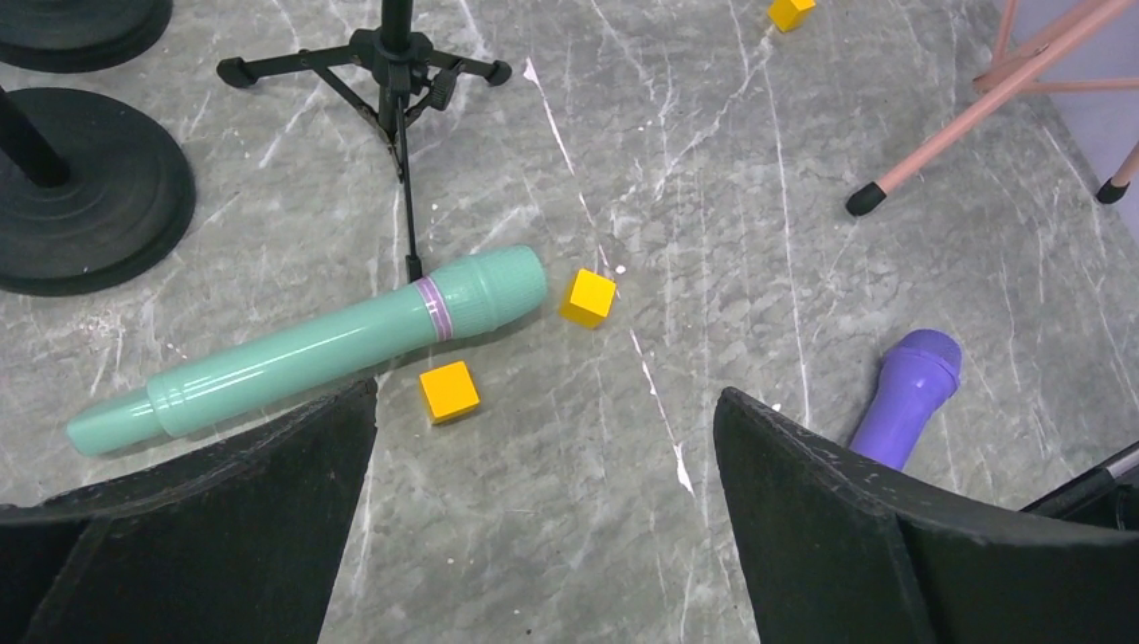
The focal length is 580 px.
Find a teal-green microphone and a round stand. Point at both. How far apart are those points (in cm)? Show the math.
Teal-green microphone: pixel (488, 287), depth ~ 31.5 cm
Round stand: pixel (93, 227), depth ~ 28.7 cm
Difference in the image plane ~ 19.7 cm
Depth difference = 31.5 - 28.7 = 2.8 cm
Straight-line distance = sqrt(difference in the image plane**2 + depth difference**2) = sqrt(19.7**2 + 2.8**2) = 19.9 cm
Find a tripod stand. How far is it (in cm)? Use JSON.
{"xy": [390, 50], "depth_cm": 29.1}
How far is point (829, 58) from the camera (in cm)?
53.8
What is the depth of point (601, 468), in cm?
34.6
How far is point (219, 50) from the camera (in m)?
0.356
